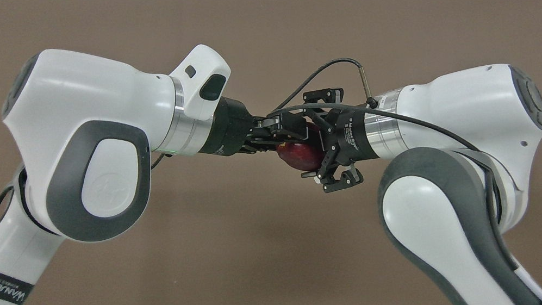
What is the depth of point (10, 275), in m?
0.378
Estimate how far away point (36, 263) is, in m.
0.398
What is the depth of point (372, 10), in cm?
92.4
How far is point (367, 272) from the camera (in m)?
0.835
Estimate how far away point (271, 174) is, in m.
0.862
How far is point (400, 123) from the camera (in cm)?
42.3
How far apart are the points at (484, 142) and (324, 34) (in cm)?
60.1
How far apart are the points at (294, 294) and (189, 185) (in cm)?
34.1
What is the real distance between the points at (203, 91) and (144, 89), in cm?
5.8
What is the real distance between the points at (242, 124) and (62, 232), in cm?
21.2
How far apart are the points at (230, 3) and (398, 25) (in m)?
0.420
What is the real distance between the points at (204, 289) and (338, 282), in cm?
29.6
